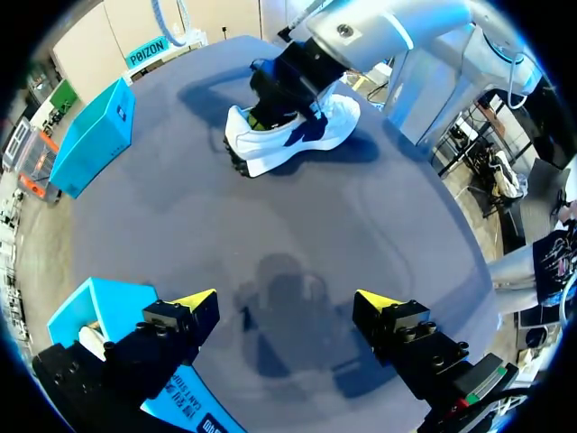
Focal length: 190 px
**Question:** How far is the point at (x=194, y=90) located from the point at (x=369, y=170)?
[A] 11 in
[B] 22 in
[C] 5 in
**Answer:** [B]

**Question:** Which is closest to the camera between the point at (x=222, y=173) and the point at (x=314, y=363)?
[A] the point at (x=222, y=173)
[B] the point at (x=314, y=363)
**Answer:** [B]

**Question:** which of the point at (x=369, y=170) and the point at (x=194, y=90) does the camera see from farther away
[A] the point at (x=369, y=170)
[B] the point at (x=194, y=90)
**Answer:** [B]

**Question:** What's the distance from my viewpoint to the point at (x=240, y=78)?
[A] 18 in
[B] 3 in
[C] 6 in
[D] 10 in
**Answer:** [A]

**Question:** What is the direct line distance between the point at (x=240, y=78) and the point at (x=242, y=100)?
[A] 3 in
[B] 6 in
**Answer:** [B]

